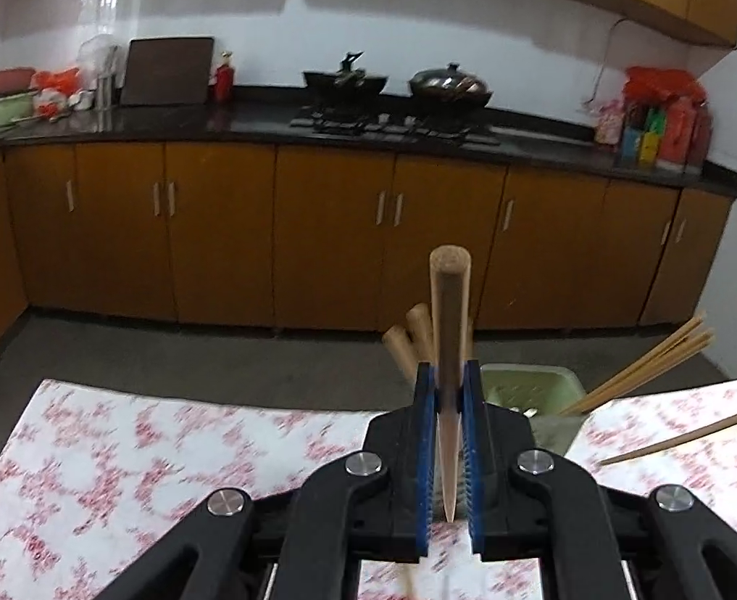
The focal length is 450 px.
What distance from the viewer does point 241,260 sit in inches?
57.73

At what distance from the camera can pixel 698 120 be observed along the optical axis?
4.838ft

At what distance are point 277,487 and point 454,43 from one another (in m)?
1.811

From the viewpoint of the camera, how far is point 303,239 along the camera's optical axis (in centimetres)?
145.1

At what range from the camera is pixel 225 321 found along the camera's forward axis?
158.6 cm

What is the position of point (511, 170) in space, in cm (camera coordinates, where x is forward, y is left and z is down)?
(137.4, -46.3, -42.5)

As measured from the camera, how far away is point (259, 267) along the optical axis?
58.58 inches

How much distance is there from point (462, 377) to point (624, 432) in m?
0.489

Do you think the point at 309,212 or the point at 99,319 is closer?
the point at 309,212

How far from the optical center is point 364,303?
1.587m

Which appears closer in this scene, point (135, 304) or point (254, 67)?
point (135, 304)

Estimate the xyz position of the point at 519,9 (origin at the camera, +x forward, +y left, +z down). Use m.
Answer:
(1.558, -0.610, -1.259)

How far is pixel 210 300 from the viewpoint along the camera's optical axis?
5.043 ft

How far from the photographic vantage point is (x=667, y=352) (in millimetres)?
248

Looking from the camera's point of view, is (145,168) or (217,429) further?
(145,168)

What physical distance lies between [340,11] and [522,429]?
74.47 inches

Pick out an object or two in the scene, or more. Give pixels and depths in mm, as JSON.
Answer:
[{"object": "pale green slotted plastic holder", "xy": [527, 391], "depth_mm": 361}, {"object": "tabletop", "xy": [161, 466], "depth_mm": 394}]

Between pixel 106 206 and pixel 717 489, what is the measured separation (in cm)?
171.0
